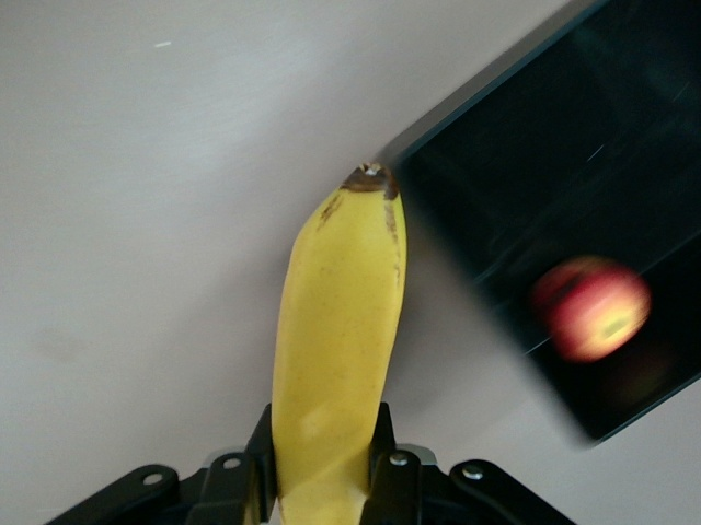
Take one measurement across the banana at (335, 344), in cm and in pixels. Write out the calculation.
Actual span ≈ 3.6 cm
Edges: (277, 336), (390, 352)
Span in pixels = √((390 - 277)² + (352 - 336)²) = 114 px
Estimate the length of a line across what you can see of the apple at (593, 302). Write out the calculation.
Actual span ≈ 7.2 cm
Edges: (570, 259), (618, 347)
Span in pixels = √((618 - 570)² + (347 - 259)²) = 100 px
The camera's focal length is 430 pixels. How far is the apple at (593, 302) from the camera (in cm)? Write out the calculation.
Distance = focal length · actual span / span in pixels = 430 · 7.2 / 100 = 31.0 cm
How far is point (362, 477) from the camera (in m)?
0.137
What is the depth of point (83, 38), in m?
0.257
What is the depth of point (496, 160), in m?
0.313
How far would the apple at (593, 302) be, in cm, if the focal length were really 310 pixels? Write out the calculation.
Distance = focal length · actual span / span in pixels = 310 · 7.2 / 100 = 22.3 cm
